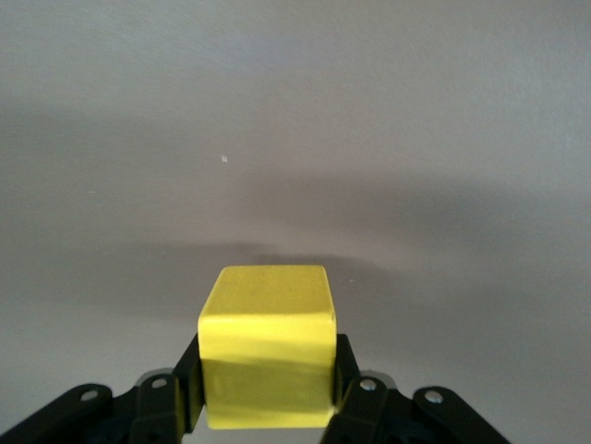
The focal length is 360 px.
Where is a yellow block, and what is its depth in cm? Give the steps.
Location: (268, 319)
Opposite edges: (200, 348), (335, 345)
Apparent size = √((335 − 200)² + (348 − 345)²) = 135 px
Physical size ≈ 5.1 cm
Distance = focal length × physical size / apparent size = 360 × 5.1 / 135 = 13.6 cm
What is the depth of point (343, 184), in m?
0.20
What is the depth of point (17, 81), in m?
0.18
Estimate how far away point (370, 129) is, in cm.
18.9
